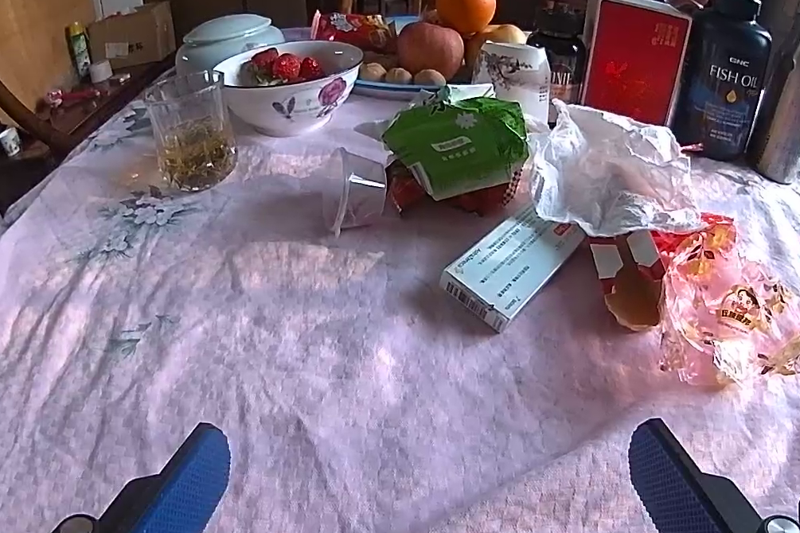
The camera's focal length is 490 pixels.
Could a parallel gripper set to 3 centimetres close around the white carton? (Y/N)
N
i need the depth for the crumpled white plastic bag
31.8 centimetres
depth of the red-white paper cone
27.6 centimetres
Tell which is farther away: the red box or the green wrapper.
The red box
